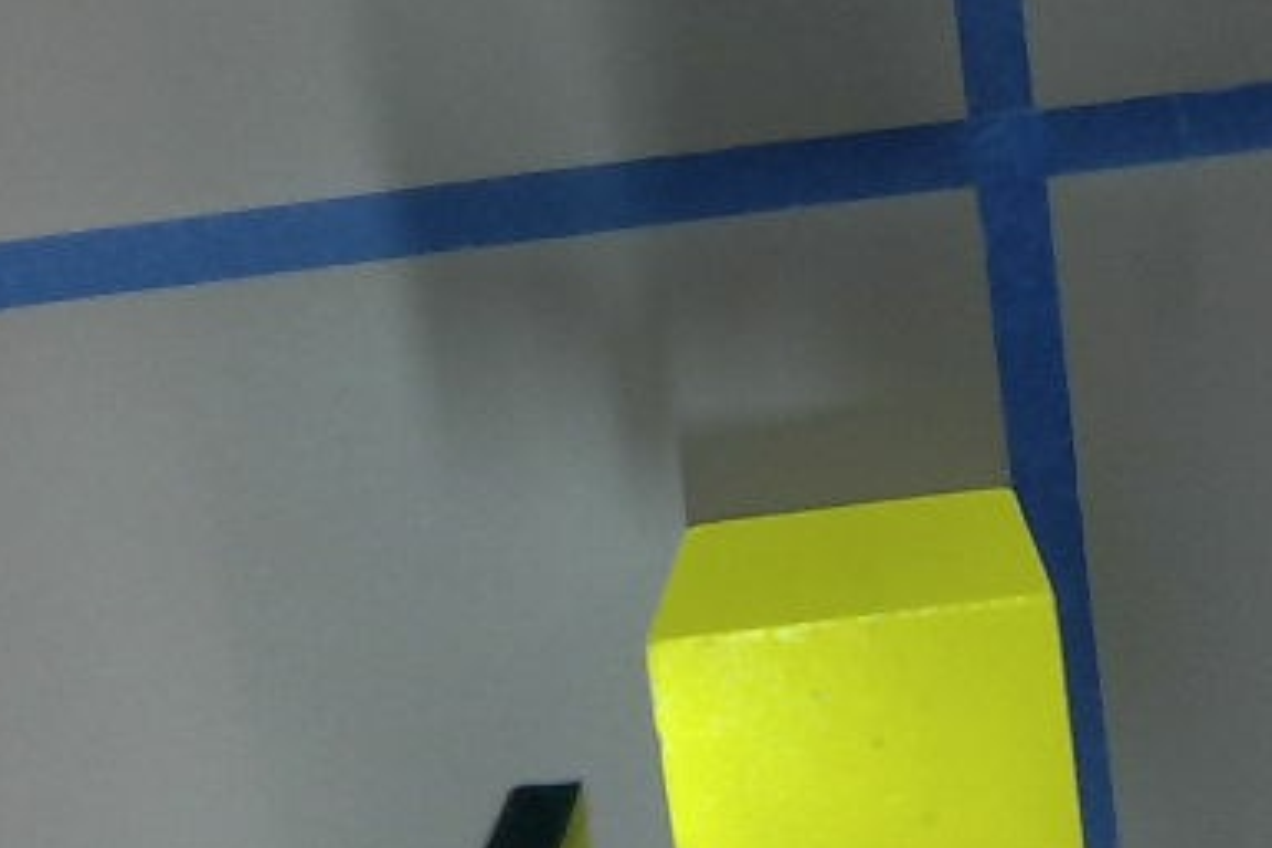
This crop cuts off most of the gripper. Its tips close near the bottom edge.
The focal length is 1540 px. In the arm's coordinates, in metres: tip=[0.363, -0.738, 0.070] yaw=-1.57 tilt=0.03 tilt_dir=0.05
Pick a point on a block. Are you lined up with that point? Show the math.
Block: at (856, 680)
Where the gripper would land: (946, 750)
Error right in the image ~ -0.010 m
Error up in the image ~ 0.009 m
Image right, in the arm's axes = (cos(yaw), sin(yaw)) = (cos(-1.57), sin(-1.57)) = (0.001, -1.000)
Image up, in the arm's axes = (-sin(yaw), cos(yaw)) = (1.000, 0.001)
Move = error right * image right + error up * image up = -0.010 * (0.001, -1.000) + 0.009 * (1.000, 0.001) = (0.009, 0.010) m
Goal = tip + move = (0.363, -0.738) + (0.009, 0.010) = (0.372, -0.728) m
Distance to move = sqrt(0.009**2 + 0.010**2) = 0.013 m
Lined up (within 0.02 m)? 0.013 < 0.02, so yes
